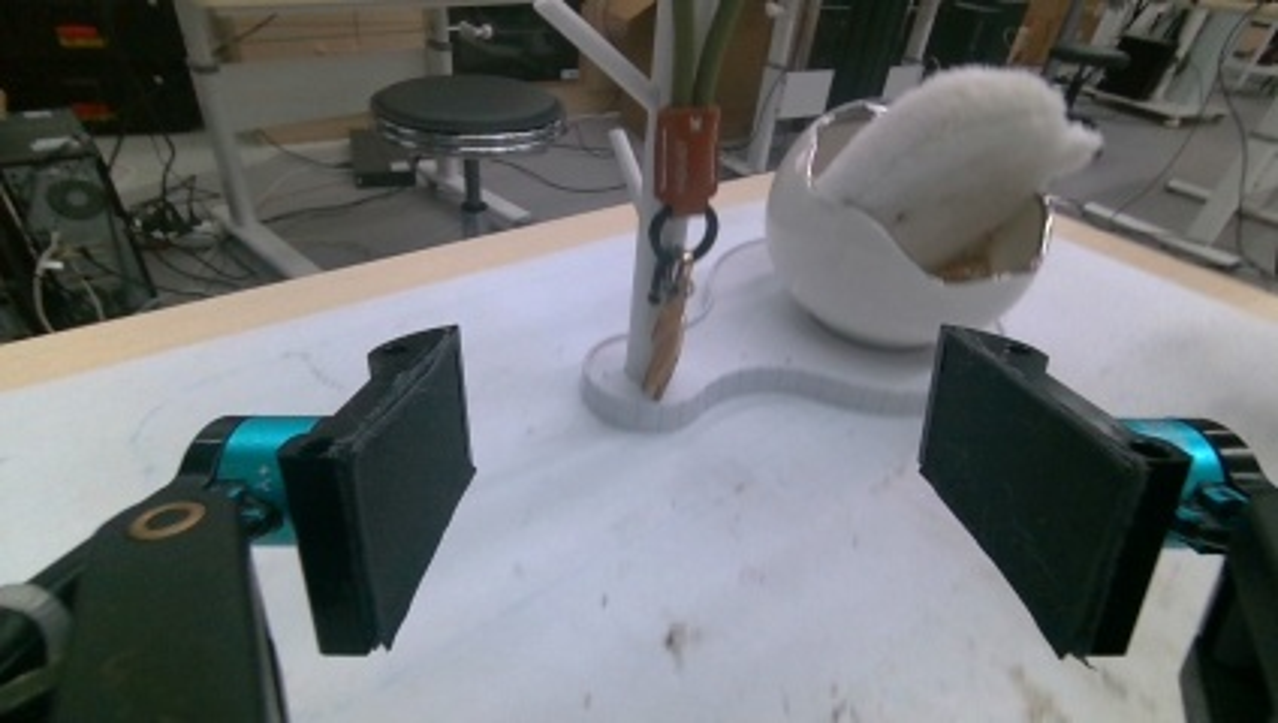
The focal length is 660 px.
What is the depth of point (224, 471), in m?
0.077
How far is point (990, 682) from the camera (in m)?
0.209
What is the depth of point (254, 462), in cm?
7.7
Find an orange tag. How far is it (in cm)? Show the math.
Location: (685, 125)
Edge pixels: (687, 109), (687, 212)
Apparent size = 212 - 109 = 103 px
Actual size ≈ 3.6 cm
Distance = focal length · actual size / apparent size = 660 · 3.6 / 103 = 23.1 cm
